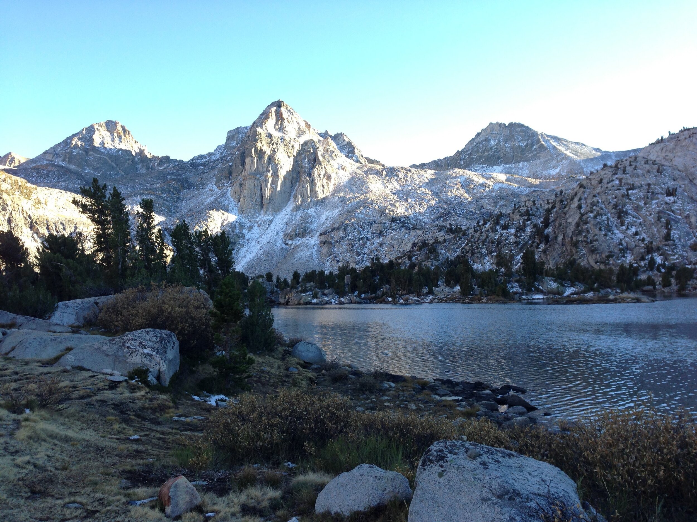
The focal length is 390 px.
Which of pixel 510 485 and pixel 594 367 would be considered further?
pixel 594 367

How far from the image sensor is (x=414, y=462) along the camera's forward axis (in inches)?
302

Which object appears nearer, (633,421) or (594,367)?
(633,421)

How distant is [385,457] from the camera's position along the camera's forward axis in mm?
7715

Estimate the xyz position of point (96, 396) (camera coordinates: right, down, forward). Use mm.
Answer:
(-7051, 3797, 11008)

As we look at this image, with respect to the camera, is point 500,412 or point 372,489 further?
point 500,412

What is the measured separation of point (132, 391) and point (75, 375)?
1830mm

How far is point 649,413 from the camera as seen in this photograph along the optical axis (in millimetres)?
7969

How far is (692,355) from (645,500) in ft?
93.3

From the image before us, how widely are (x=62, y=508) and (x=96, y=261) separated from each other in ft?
140

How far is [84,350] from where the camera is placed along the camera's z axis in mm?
13609

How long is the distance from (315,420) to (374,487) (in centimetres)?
391

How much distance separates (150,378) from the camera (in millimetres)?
13289

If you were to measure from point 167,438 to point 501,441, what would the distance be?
25.4ft

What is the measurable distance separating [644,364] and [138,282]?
107 ft

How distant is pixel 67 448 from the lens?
24.5 ft

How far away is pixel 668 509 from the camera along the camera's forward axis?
574 cm

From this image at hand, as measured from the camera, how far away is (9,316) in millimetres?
18641

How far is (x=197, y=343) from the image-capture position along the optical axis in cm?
1889

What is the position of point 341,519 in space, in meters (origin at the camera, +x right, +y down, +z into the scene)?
(-0.10, 3.66, 5.56)

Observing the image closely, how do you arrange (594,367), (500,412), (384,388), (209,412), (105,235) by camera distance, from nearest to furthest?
1. (209,412)
2. (500,412)
3. (384,388)
4. (594,367)
5. (105,235)

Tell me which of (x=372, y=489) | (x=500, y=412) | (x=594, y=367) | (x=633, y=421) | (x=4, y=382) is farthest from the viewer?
(x=594, y=367)

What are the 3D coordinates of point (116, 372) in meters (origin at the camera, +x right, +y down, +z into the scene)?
(-7.72, 3.71, 13.08)
